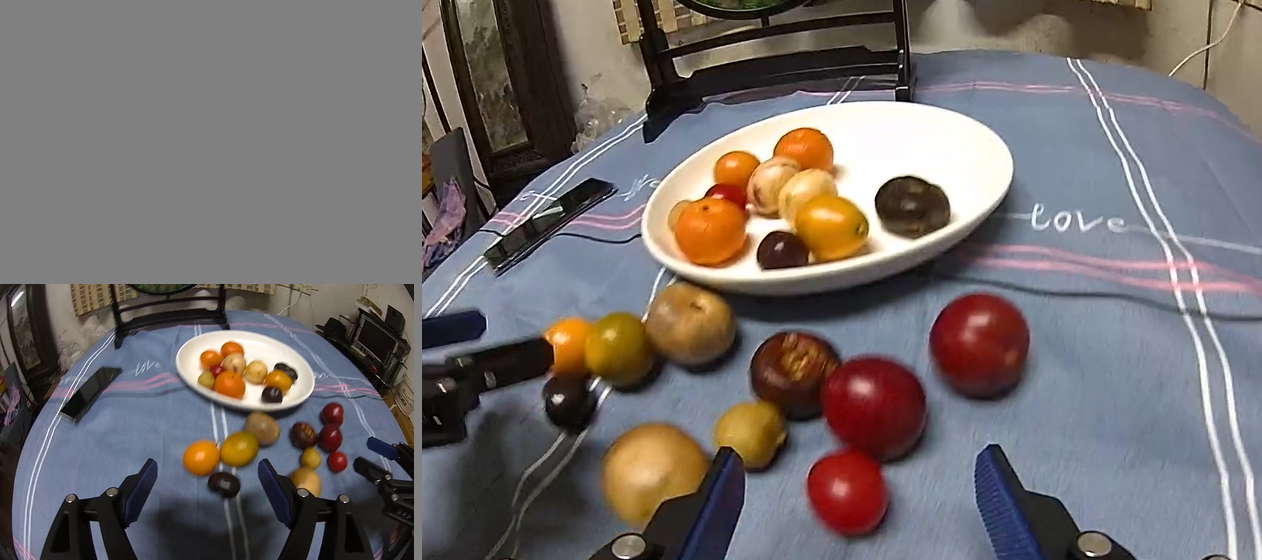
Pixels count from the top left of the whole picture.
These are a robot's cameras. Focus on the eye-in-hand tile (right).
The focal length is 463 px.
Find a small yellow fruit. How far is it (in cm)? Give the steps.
Location: (750, 434)
Edges: (724, 413), (781, 452)
Size in pixels = √((781 − 724)² + (452 − 413)²) = 69 px
Physical size ≈ 2.7 cm
Distance = focal length × physical size / size in pixels = 463 × 2.7 / 69 = 18.1 cm
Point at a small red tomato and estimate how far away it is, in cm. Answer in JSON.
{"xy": [847, 492], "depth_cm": 14.3}
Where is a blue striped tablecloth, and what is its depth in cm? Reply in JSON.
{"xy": [1131, 374], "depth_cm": 18.1}
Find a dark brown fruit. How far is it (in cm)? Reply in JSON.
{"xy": [794, 374], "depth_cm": 18.8}
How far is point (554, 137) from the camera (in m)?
1.234
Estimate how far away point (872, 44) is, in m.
1.013
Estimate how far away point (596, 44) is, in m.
1.147
